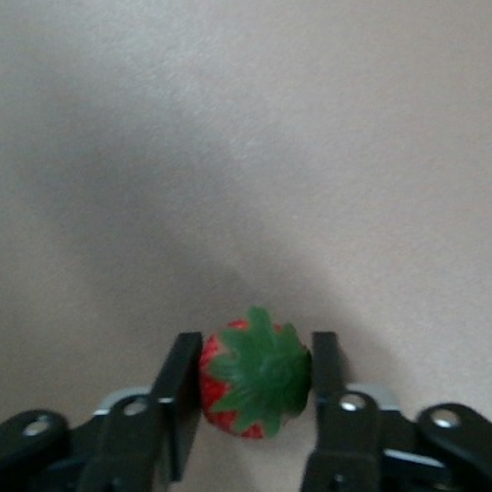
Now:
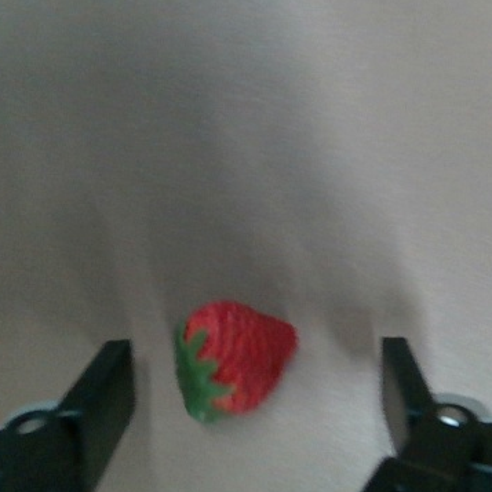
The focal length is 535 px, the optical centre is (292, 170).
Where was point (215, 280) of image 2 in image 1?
[28, 382]
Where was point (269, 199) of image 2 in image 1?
[64, 284]
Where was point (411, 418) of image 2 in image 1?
on the gripper
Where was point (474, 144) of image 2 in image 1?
[250, 168]
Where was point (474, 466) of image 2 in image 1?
on the gripper
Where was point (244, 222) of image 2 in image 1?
[44, 315]
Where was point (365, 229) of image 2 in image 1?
[164, 284]
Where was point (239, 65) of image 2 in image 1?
[7, 164]
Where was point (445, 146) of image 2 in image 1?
[223, 179]
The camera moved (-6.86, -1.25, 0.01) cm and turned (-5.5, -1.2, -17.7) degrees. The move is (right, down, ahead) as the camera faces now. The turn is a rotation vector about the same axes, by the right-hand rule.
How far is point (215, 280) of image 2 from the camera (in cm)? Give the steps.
Same point in image 1: (28, 382)
Lens distortion: small
Corrected for the turn = (28, 382) rotated by (5.5, 1.2, 17.7) degrees = (6, 239)
Disparity in x = 6 - 215 = -209 px
Pixels from centre = 6 - 292 = -286 px
Depth = (focal length · move right - pixels from centre · move ahead) / disparity = (535 · (-6.86) - (-286) · 0.01) / (-209) = (-3670.1 - (-2.86)) / (-209) = -3667.24 / (-209) = 17.5 cm
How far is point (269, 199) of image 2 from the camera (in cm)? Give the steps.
Same point in image 1: (64, 284)
Lens distortion: small
Corrected for the turn = (64, 284) rotated by (5.5, 1.2, 17.7) degrees = (63, 160)
Disparity in x = 63 - 269 = -206 px
Pixels from centre = 63 - 292 = -229 px
Depth = (focal length · move right - pixels from centre · move ahead) / disparity = (535 · (-6.86) - (-229) · 0.01) / (-206) = (-3670.1 - (-2.29)) / (-206) = -3667.81 / (-206) = 17.8 cm
